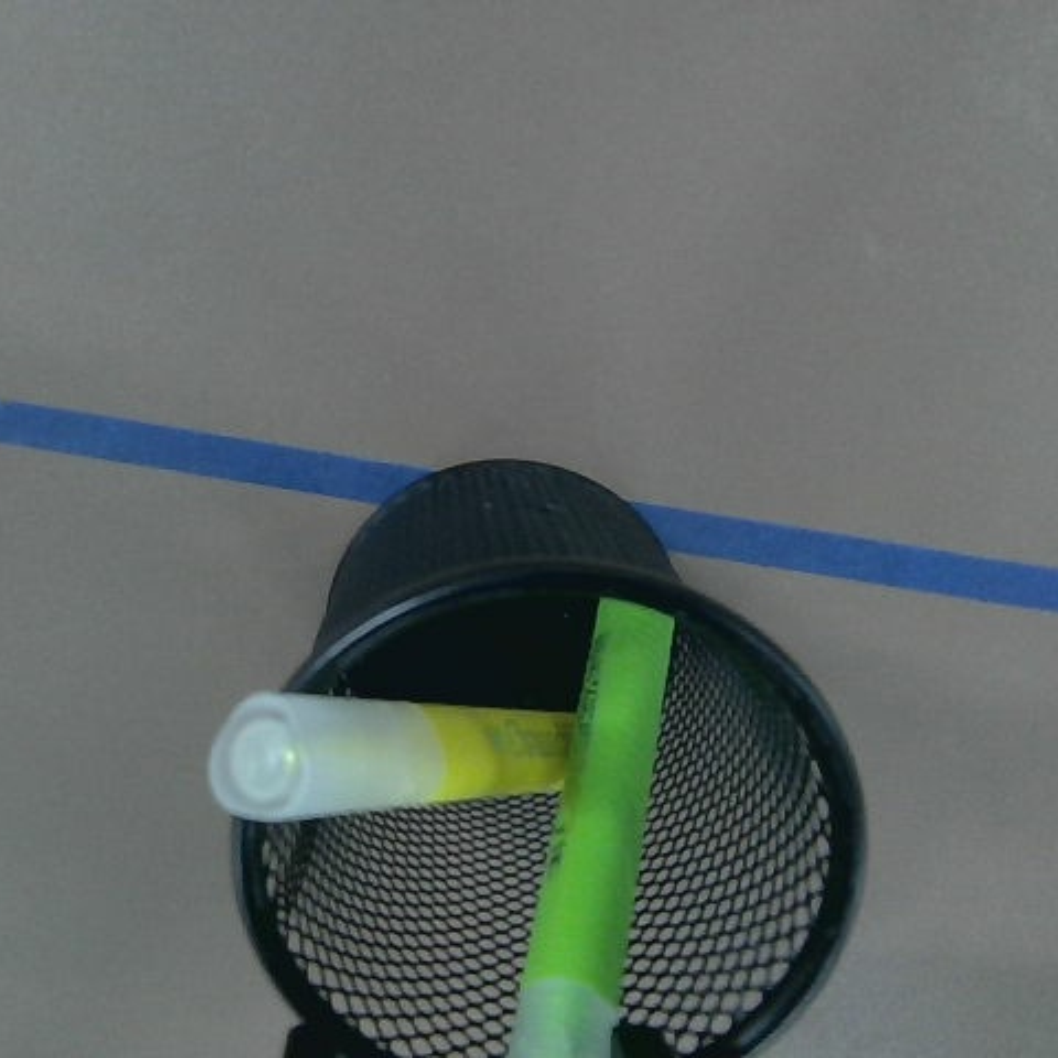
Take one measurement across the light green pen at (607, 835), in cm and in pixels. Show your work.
Physical size: about 1.5 cm
Opposite edges: (556, 827), (643, 842)
Apparent size = sqrt((643 - 556)^2 + (842 - 827)^2) = 88 px
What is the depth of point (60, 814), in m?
0.252
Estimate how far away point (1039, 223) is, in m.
0.209
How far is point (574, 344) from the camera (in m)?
0.219
